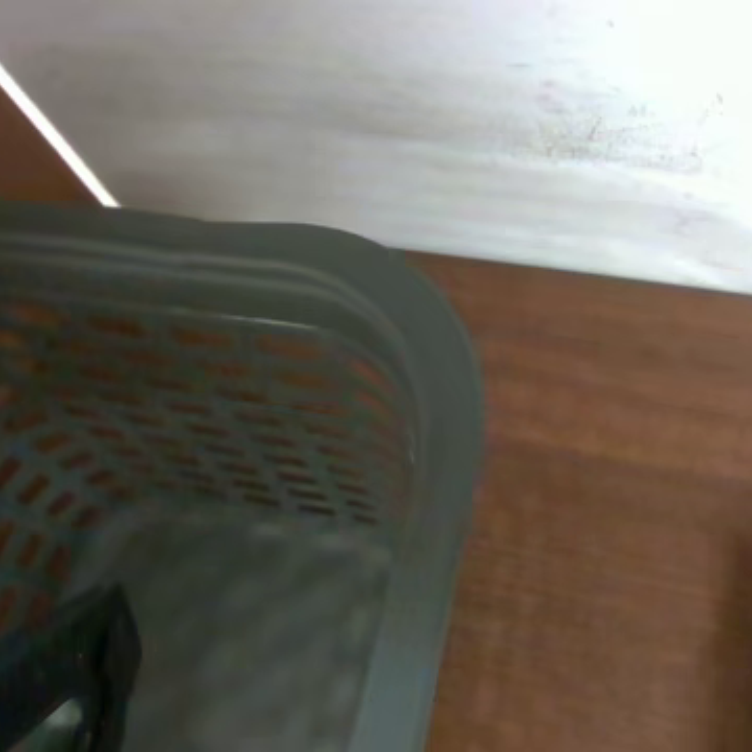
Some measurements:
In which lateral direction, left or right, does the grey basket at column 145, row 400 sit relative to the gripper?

left

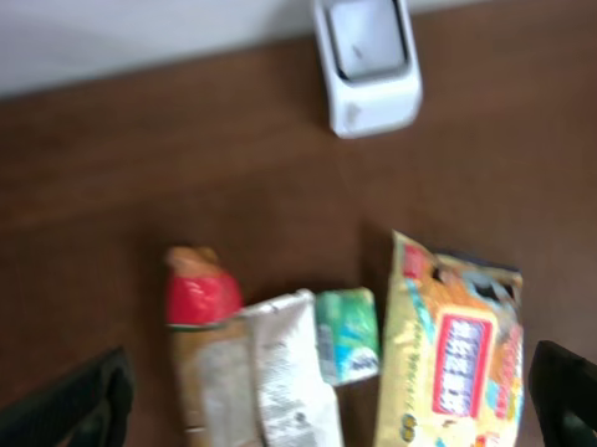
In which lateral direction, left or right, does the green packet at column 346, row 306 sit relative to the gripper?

right

